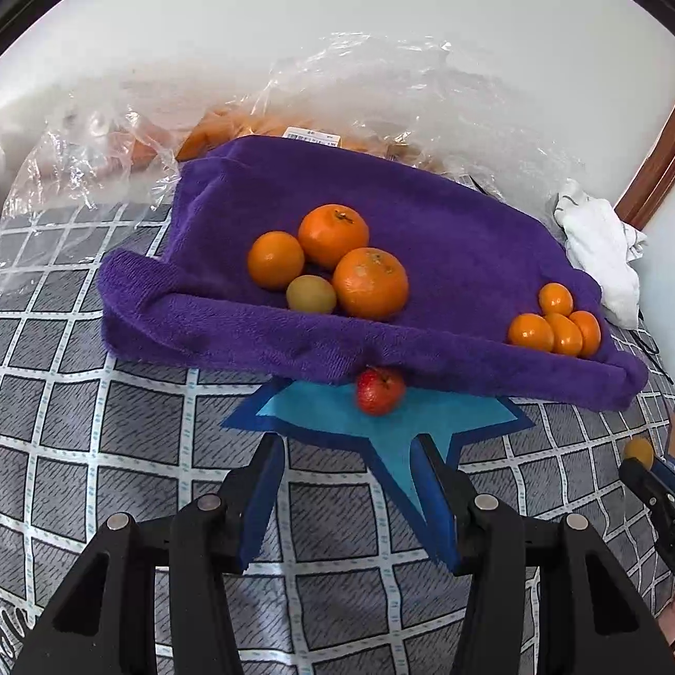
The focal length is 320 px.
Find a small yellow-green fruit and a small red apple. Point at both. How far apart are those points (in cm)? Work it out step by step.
Small yellow-green fruit: at (307, 293), depth ≈ 15.5 cm
Small red apple: at (379, 387), depth ≈ 14.3 cm
Gap across the image ≈ 5.7 cm
Depth gap = 15.5 - 14.3 = 1.2 cm
Distance = √(gap across the image² + depth gap²) = √(5.7² + 1.2²) = 5.8 cm
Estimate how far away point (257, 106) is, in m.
0.247
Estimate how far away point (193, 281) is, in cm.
12.1
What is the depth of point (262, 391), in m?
0.143
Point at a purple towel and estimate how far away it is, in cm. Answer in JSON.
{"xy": [478, 260], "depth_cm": 25.7}
